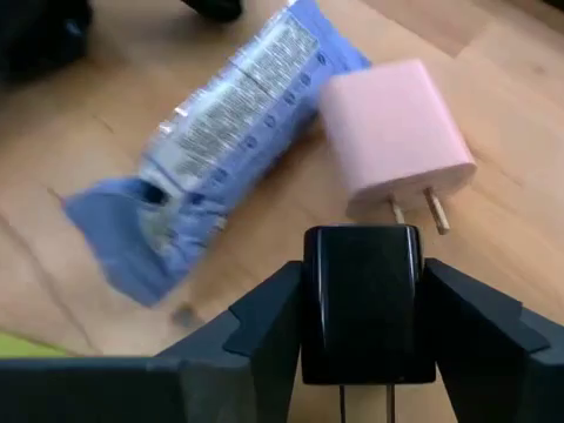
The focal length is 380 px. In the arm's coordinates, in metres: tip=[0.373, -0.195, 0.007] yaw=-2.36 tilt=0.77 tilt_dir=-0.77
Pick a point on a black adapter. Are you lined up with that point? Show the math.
Black adapter: pixel (363, 282)
Where the gripper would land if lowered straight down: (367, 276)
Gap right in the image ~ -0.002 m
Gap up in the image ~ -0.005 m
Image right, in the arm's axes = (cos(yaw), sin(yaw)) = (cos(-2.36), sin(-2.36)) = (-0.710, -0.704)
Image up, in the arm's axes = (-sin(yaw), cos(yaw)) = (0.704, -0.710)
Move = gap right * image right + gap up * image up = -0.002 * (-0.710, -0.704) + (-0.005) * (0.704, -0.710) = (-0.002, 0.005) m
Target = tip + move = (0.373, -0.195) + (-0.002, 0.005) = (0.371, -0.190) m
Distance to move = sqrt((-0.002)**2 + 0.005**2) = 0.005 m
Lined up (within 0.02 m)? 0.005 < 0.02, so yes
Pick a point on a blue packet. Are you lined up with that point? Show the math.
Blue packet: pixel (217, 129)
Where the gripper would land if lowered straight down: (367, 276)
Gap right in the image ~ -0.045 m
Gap up in the image ~ 0.045 m
Image right, in the arm's axes = (cos(yaw), sin(yaw)) = (cos(-2.36), sin(-2.36)) = (-0.710, -0.704)
Image up, in the arm's axes = (-sin(yaw), cos(yaw)) = (0.704, -0.710)
Move = gap right * image right + gap up * image up = -0.045 * (-0.710, -0.704) + 0.045 * (0.704, -0.710) = (0.064, 0.000) m
Target = tip + move = (0.373, -0.195) + (0.064, 0.000) = (0.437, -0.195) m
Distance to move = sqrt(0.064**2 + 0.000**2) = 0.064 m
Lined up (within 0.02 m)? 0.064 >= 0.02, so no
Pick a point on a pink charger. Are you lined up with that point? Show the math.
Pink charger: pixel (397, 134)
Where the gripper would land if lowered straight down: (367, 276)
Gap right in the image ~ 0.010 m
Gap up in the image ~ 0.042 m
Image right, in the arm's axes = (cos(yaw), sin(yaw)) = (cos(-2.36), sin(-2.36)) = (-0.710, -0.704)
Image up, in the arm's axes = (-sin(yaw), cos(yaw)) = (0.704, -0.710)
Move = gap right * image right + gap up * image up = 0.010 * (-0.710, -0.704) + 0.042 * (0.704, -0.710) = (0.022, -0.037) m
Target = tip + move = (0.373, -0.195) + (0.022, -0.037) = (0.395, -0.232) m
Distance to move = sqrt(0.022**2 + (-0.037)**2) = 0.043 m
Lined up (within 0.02 m)? 0.043 >= 0.02, so no
